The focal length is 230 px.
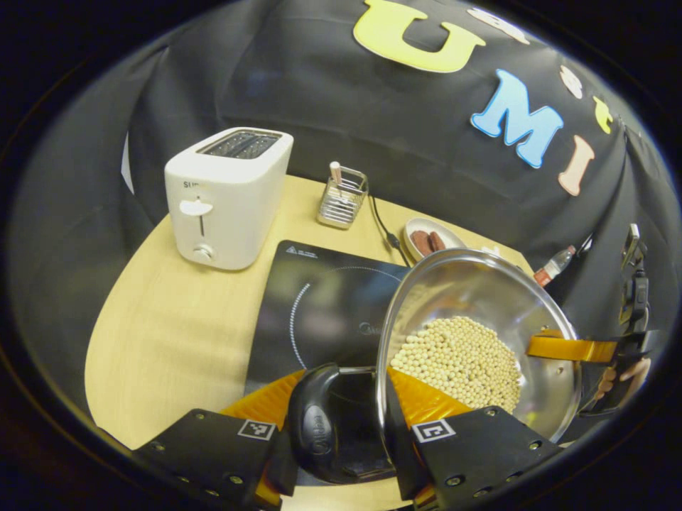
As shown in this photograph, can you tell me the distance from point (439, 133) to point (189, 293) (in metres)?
0.57

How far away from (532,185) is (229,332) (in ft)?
2.82

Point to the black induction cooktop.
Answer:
[319, 304]

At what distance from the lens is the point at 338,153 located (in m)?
0.45

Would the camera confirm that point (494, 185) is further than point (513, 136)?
Yes

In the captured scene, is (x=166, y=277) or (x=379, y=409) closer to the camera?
(x=379, y=409)

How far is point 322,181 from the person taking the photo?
1.658 ft

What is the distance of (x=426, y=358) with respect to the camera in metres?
0.20

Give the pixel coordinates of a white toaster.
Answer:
(224,198)

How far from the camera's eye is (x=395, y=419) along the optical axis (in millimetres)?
79

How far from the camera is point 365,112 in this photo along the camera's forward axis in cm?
37.3

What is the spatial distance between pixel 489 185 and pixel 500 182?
0.134 feet

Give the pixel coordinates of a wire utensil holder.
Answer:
[342, 198]

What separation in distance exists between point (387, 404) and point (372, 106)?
510mm

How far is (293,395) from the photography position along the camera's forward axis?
101 mm

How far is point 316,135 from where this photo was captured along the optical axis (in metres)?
0.41

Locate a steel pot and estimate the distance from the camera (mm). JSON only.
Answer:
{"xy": [460, 291], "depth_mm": 239}

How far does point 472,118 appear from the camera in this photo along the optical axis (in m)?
0.37

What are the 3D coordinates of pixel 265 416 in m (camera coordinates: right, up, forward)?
(-0.037, -0.088, 0.078)

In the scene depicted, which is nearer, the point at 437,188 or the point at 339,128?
the point at 339,128

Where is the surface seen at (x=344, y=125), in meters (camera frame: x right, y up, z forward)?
(0.004, 0.303, 0.397)
